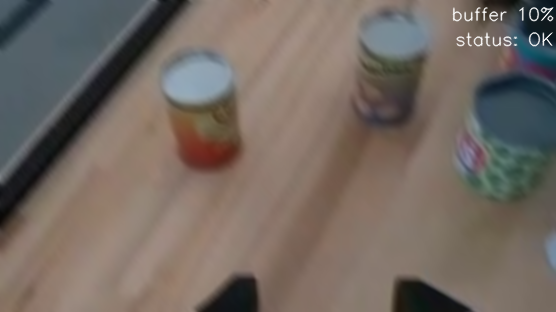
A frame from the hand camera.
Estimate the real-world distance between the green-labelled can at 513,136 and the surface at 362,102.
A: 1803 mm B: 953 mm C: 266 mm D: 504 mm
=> C
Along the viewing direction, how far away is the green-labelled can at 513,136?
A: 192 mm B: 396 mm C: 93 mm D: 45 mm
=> B
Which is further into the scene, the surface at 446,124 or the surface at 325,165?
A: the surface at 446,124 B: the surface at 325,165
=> B
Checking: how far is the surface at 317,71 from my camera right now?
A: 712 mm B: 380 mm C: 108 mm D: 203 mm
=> A
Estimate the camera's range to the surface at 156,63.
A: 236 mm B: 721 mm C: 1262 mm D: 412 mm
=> B
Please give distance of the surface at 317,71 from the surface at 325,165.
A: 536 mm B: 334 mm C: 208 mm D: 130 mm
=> D
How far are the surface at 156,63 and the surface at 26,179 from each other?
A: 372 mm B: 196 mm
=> B
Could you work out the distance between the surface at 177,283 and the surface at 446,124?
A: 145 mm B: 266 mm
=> B
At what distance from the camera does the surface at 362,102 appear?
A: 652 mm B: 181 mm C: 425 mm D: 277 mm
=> A
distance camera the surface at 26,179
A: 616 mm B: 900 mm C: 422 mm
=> A
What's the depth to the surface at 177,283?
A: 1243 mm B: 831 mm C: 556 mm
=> C
